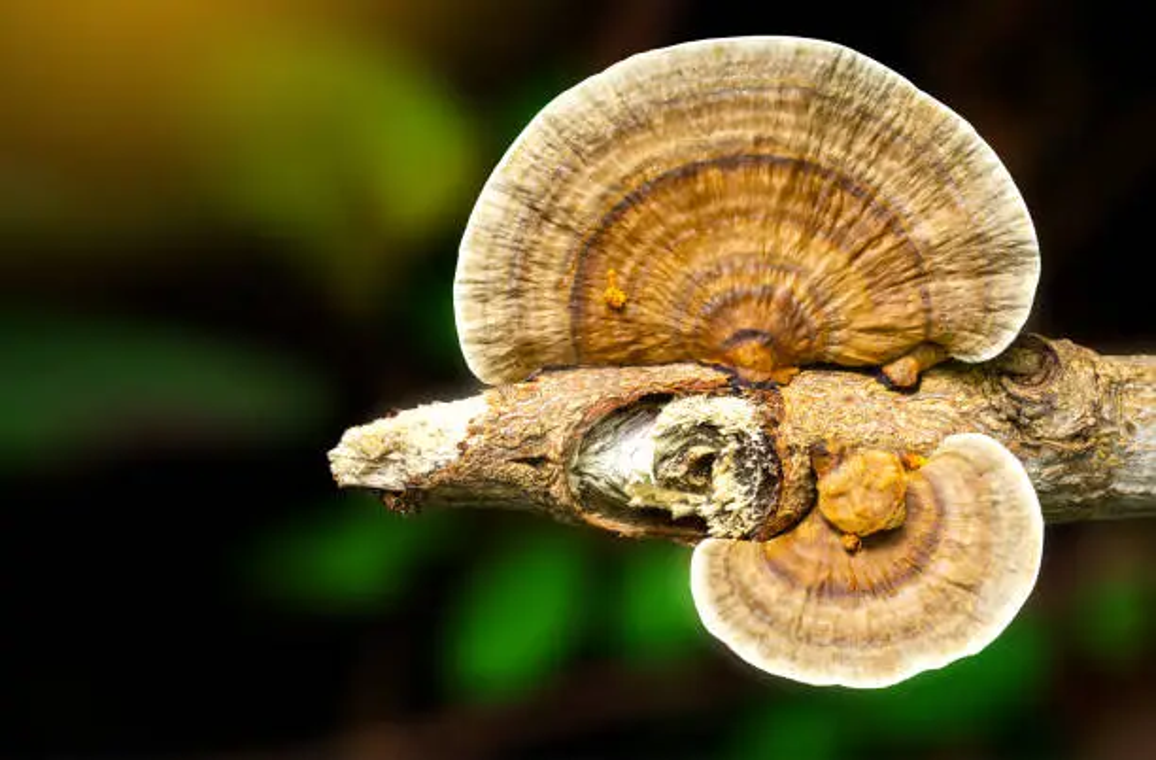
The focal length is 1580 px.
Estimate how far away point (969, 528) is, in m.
0.136
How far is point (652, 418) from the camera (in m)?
0.142
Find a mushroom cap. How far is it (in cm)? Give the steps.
Position in the image: (743, 218)
Endpoints: (465, 235), (1026, 212)
Apparent size = √((1026 − 465)² + (235 − 212)²) = 561 px
Actual size ≈ 4.8 cm
Distance from the camera = focal length × actual size / apparent size = 1580 × 4.8 / 561 = 13.5 cm
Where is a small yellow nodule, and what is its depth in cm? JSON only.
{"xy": [862, 494], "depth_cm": 13.7}
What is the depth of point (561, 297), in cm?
14.0
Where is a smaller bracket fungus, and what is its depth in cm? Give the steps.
Position in the image: (884, 577)
Endpoints: (714, 634), (1039, 520)
Apparent size = √((1039 − 714)² + (634 − 520)²) = 344 px
Actual size ≈ 3.0 cm
Distance from the camera = focal length × actual size / apparent size = 1580 × 3.0 / 344 = 13.8 cm
